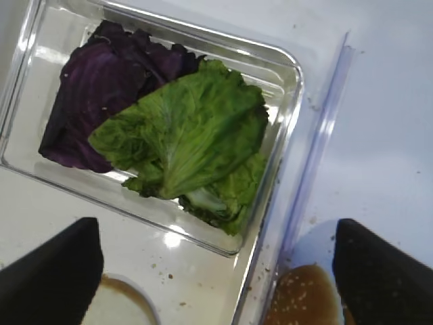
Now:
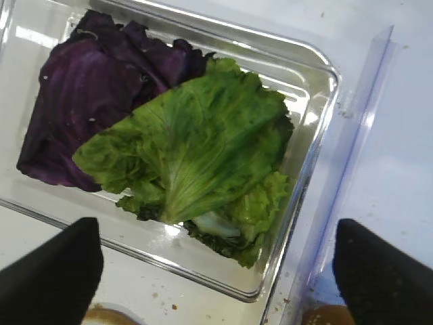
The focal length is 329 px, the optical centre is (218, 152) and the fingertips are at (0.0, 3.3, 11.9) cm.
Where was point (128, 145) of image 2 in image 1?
[134, 128]
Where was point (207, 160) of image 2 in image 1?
[198, 142]
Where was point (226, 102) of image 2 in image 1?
[214, 94]
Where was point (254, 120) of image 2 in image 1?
[236, 109]
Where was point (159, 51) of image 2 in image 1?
[160, 53]
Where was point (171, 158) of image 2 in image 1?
[168, 140]
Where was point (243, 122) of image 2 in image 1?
[228, 110]
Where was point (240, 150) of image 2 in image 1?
[226, 134]
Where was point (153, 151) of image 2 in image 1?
[154, 134]
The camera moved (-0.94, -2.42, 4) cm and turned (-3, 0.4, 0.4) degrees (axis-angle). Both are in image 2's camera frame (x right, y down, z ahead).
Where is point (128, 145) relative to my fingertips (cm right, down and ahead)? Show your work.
Same point in image 1: (134, 128)
Lens distortion: small
With the camera's turn undone = (134, 128) rotated by (3, -0.4, -0.4) degrees = (131, 111)
Shift in y = 111 - 145 = -34 px
Pixels from centre = 111 - 152 = -41 px
Depth = (focal length · move down - pixels from centre · move ahead) / shift = (329 · (-2.42) - (-41) · 4) / (-34) = (-796.18 - (-164)) / (-34) = -632.18 / (-34) = 18.6 cm
Right of the camera = (x - centre x) · depth / focal length = (128 - 218) · 18.6 / 329 = -5.1 cm
Down from the camera = (y - centre y) · depth / focal length = (145 - 152) · 18.6 / 329 = -0.4 cm
Offset = (right, down, depth) - fingertips = (-5.1, -0.4, 18.6) - (0.0, 3.3, 11.9) = (-5.1, -3.7, 6.7) cm
If I closed now, would that point be between the fingertips? no
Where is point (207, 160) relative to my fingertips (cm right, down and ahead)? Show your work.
Same point in image 1: (198, 142)
Lens distortion: small
With the camera's turn undone = (198, 142) rotated by (3, -0.4, -0.4) degrees = (196, 125)
Shift in y = 125 - 160 = -35 px
Pixels from centre = 125 - 152 = -27 px
Depth = (focal length · move down - pixels from centre · move ahead) / shift = (329 · (-2.42) - (-27) · 4) / (-35) = (-796.18 - (-108)) / (-35) = -688.18 / (-35) = 19.7 cm
Right of the camera = (x - centre x) · depth / focal length = (207 - 218) · 19.7 / 329 = -0.7 cm
Down from the camera = (y - centre y) · depth / focal length = (160 - 152) · 19.7 / 329 = 0.5 cm
Offset = (right, down, depth) - fingertips = (-0.7, 0.5, 19.7) - (0.0, 3.3, 11.9) = (-0.7, -2.8, 7.8) cm
If I closed now, would that point be between the fingertips? no
